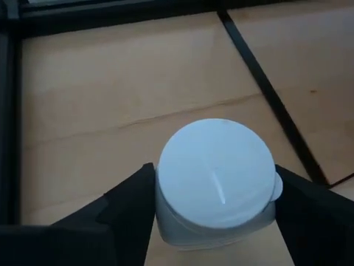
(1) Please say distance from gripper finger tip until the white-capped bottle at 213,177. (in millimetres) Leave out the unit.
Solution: 32
